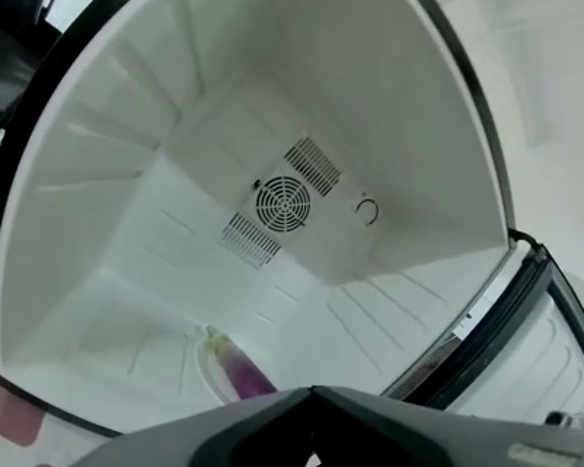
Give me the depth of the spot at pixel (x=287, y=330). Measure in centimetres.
40.7

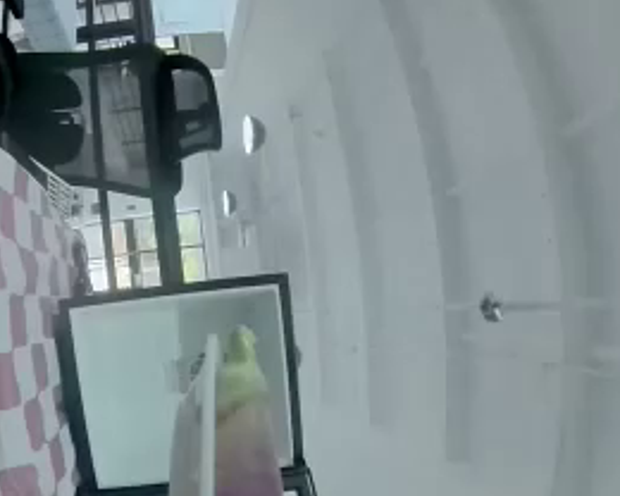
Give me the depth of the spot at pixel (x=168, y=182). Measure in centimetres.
105.9

